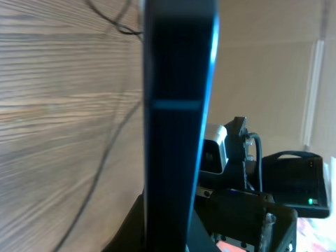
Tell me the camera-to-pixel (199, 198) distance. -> 227 millimeters
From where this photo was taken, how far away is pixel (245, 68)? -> 928 millimeters
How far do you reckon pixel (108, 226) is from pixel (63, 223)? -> 145 millimeters
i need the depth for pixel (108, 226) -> 529 millimeters
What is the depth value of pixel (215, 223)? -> 210 millimeters
